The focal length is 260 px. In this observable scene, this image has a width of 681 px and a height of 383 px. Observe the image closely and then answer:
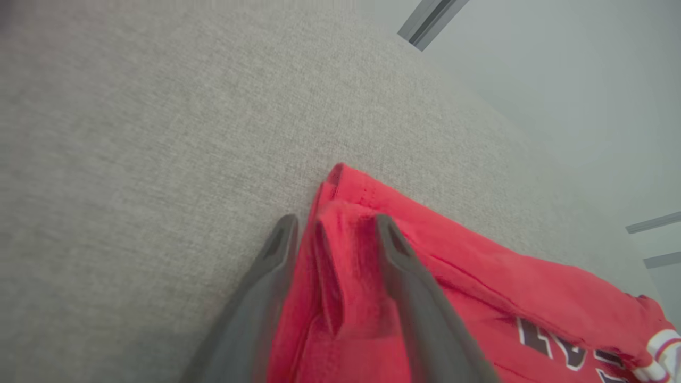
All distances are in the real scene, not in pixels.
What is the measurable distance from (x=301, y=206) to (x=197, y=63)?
0.289 feet

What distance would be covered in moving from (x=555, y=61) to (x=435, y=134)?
539mm

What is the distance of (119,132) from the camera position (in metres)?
0.10

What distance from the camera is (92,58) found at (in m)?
0.10

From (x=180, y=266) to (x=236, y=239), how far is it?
0.02 m

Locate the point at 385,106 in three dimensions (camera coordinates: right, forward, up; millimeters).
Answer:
(33, 194, 73)

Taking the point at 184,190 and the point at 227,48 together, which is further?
the point at 227,48

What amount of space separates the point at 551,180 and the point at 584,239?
0.08m

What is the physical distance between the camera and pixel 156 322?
8.0 centimetres

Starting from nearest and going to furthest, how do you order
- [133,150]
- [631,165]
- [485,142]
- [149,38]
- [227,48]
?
[133,150]
[149,38]
[227,48]
[485,142]
[631,165]

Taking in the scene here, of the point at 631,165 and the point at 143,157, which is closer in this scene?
the point at 143,157

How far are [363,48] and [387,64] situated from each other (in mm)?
26

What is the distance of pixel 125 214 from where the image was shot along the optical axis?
86mm

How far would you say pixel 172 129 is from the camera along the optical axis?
10.5cm

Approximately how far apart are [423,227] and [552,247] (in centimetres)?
18.2

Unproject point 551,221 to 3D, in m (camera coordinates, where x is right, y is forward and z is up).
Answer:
(0.212, 0.258, -0.017)

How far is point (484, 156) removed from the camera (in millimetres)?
244

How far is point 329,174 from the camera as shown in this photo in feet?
0.43

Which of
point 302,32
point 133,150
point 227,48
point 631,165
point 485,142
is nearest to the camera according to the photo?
point 133,150

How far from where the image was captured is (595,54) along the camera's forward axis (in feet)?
1.62

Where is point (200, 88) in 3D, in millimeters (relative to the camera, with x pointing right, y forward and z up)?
(-66, 120, 54)

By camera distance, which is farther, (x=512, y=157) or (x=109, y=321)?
(x=512, y=157)

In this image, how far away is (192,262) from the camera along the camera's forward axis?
0.09 m
